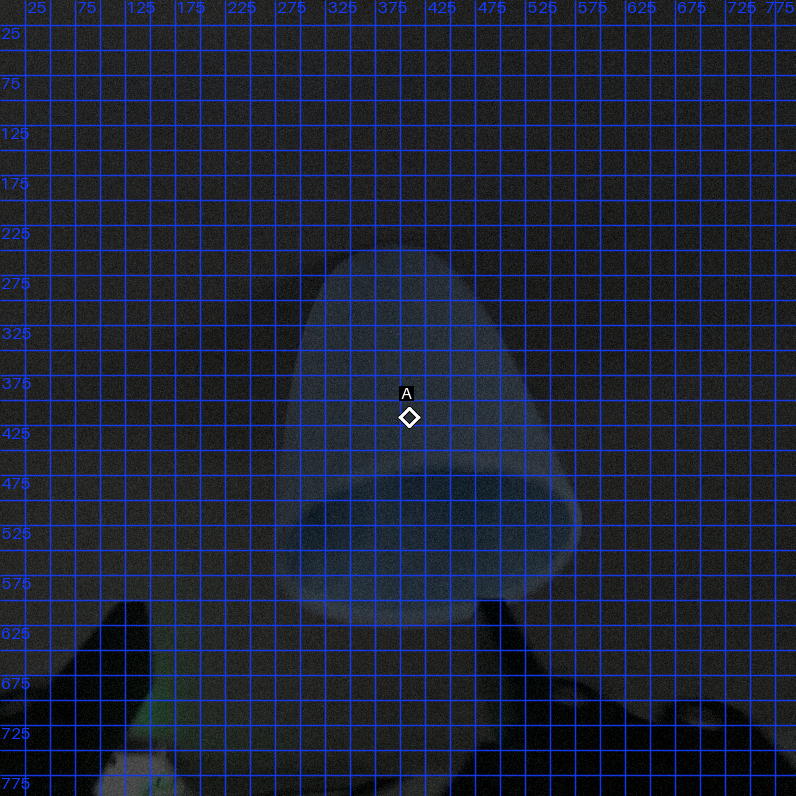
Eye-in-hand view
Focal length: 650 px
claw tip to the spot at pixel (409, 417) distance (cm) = 6.5
